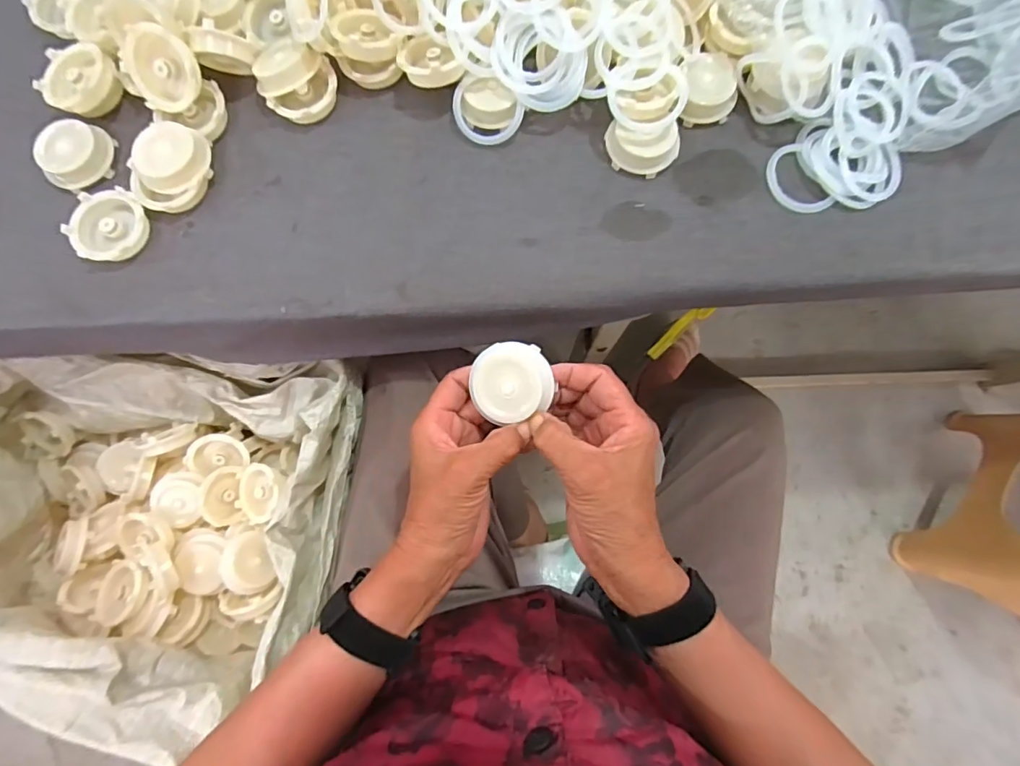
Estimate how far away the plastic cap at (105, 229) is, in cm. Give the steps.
Opposite edges: (60, 226), (150, 226)
Real size ≈ 7.2 cm
Apparent size = 150 - 60 = 90 px
Focal length ≈ 500 px
Distance from the camera = focal length · real size / apparent size = 500 · 7.2 / 90 = 40.0 cm
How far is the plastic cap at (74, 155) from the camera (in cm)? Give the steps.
Opposite edges: (33, 153), (114, 153)
Real size ≈ 6.7 cm
Apparent size = 114 - 33 = 81 px
Distance from the camera = focal length · real size / apparent size = 500 · 6.7 / 81 = 41.4 cm
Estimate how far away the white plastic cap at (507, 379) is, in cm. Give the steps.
Opposite edges: (468, 384), (556, 384)
Real size ≈ 6.0 cm
Apparent size = 556 - 468 = 88 px
Distance from the camera = focal length · real size / apparent size = 500 · 6.0 / 88 = 34.1 cm
